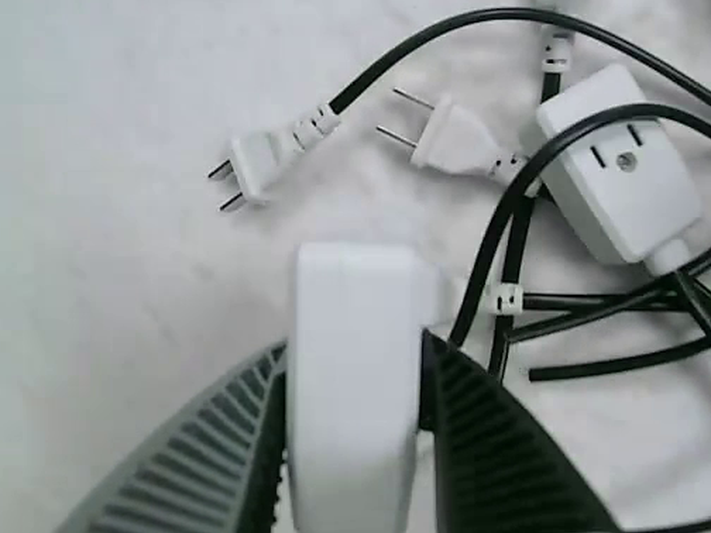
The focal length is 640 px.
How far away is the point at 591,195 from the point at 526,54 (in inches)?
2.08

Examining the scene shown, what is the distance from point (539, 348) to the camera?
203mm

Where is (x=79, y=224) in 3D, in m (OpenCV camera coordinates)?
(-0.104, -0.016, 0.242)

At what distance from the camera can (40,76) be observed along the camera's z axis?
0.238 meters

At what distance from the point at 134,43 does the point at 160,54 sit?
0.036ft

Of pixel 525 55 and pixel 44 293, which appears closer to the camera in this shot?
pixel 525 55

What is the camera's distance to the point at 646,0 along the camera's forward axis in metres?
0.181

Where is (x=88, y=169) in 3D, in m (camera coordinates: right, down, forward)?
(-0.100, -0.036, 0.238)

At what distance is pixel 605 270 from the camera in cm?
19.4

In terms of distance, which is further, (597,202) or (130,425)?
(130,425)

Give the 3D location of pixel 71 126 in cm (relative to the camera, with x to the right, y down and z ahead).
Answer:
(-10.6, -5.2, 23.7)

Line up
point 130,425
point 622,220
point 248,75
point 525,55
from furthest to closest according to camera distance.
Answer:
point 130,425
point 248,75
point 525,55
point 622,220

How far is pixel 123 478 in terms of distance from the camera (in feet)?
0.290

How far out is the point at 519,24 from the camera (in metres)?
0.191

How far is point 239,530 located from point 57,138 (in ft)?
0.665

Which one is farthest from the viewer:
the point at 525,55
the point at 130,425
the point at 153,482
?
the point at 130,425

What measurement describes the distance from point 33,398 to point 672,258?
9.31 inches

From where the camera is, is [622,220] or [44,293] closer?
[622,220]

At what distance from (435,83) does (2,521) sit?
24.7cm

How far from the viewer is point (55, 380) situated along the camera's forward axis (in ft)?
0.833

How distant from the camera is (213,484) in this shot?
0.290ft

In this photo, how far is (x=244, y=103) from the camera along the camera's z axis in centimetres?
21.8

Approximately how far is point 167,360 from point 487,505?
17.6cm
